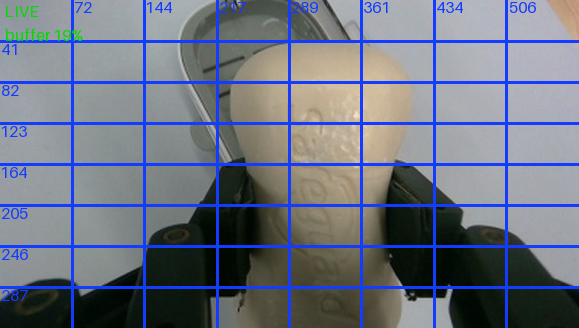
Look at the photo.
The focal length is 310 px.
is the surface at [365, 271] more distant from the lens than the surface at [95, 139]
No.
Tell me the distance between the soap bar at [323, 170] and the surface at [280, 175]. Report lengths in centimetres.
The distance separating the soap bar at [323, 170] and the surface at [280, 175] is roughly 1.1 cm.
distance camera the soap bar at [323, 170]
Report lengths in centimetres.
Relative to the camera, the soap bar at [323, 170] sits at a depth of 8.0 cm.
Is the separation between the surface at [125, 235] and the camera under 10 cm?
No.
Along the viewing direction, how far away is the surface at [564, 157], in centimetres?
The estimated depth of the surface at [564, 157] from the camera is 21.9 cm.
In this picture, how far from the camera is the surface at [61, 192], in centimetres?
The range from the camera to the surface at [61, 192] is 20.2 cm.
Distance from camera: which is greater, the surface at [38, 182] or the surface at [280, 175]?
Looking at the surface at [38, 182] and the surface at [280, 175], the one further back is the surface at [38, 182].
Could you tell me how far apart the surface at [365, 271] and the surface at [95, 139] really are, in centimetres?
The distance separating the surface at [365, 271] and the surface at [95, 139] is roughly 19.9 cm.
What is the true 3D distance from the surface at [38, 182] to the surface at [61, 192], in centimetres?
A straight line from the surface at [38, 182] to the surface at [61, 192] would be 1.6 cm long.
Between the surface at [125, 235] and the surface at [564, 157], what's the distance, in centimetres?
The distance from the surface at [125, 235] to the surface at [564, 157] is 30.6 cm.
